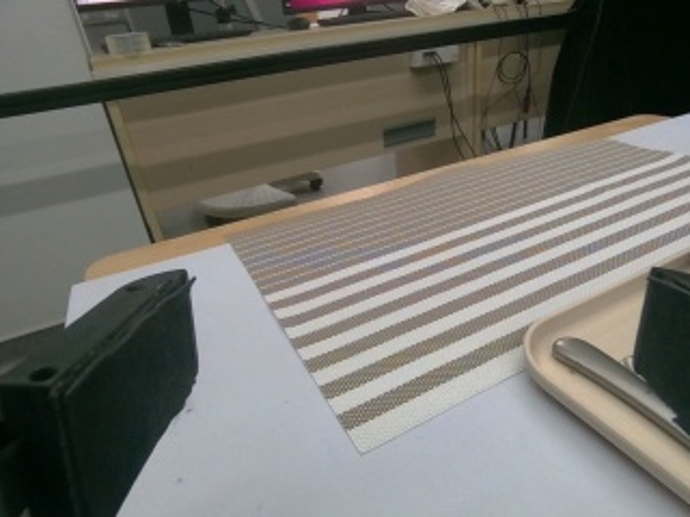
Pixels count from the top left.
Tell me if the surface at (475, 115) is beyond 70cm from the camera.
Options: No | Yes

Yes

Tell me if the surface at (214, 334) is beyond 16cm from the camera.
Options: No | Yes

Yes

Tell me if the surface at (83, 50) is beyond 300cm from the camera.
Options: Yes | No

No

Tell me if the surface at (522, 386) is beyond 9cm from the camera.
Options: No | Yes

Yes

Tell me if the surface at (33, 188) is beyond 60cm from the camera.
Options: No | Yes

Yes

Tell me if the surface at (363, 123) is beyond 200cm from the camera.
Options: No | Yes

No

